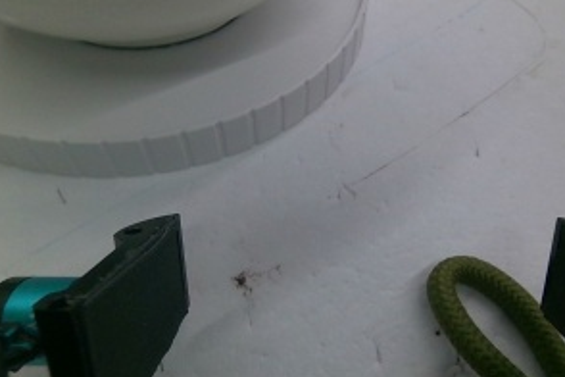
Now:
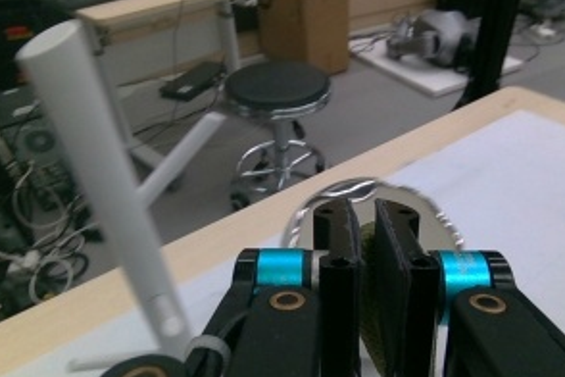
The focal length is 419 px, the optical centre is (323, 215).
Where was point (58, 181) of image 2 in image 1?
out of view
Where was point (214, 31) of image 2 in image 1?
out of view
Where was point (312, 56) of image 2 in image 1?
out of view
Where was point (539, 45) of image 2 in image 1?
out of view
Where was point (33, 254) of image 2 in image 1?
out of view
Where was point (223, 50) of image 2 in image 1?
out of view
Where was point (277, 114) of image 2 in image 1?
out of view
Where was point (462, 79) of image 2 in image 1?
out of view
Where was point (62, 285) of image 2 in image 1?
out of view
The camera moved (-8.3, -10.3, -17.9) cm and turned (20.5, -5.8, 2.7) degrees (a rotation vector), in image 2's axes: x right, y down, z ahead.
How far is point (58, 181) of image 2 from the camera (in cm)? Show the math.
Match in image 1: out of view, so can't triangulate
Depth ≈ 144.8 cm
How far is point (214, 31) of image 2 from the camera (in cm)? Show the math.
Match in image 1: out of view, so can't triangulate
Depth ≈ 189.1 cm
